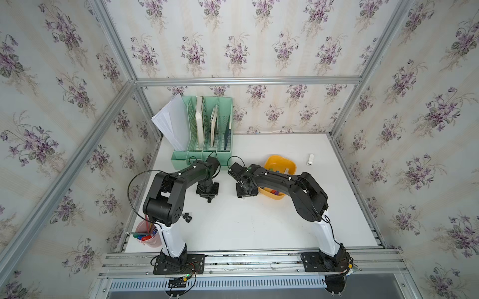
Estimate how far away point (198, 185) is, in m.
0.875
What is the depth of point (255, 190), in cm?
86.2
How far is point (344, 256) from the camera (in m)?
0.765
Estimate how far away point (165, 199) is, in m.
0.522
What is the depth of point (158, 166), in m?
1.077
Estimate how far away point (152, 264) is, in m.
0.738
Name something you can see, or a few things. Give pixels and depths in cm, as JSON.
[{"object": "white usb drive", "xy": [237, 202], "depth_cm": 92.4}, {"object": "white usb drive", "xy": [208, 219], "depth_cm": 102.6}, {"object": "black binder clips", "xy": [188, 219], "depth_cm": 85.8}, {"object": "aluminium front rail", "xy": [231, 265], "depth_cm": 75.5}, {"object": "white paper stack", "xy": [173, 120], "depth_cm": 96.5}]
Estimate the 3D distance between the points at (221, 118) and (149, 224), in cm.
70.6
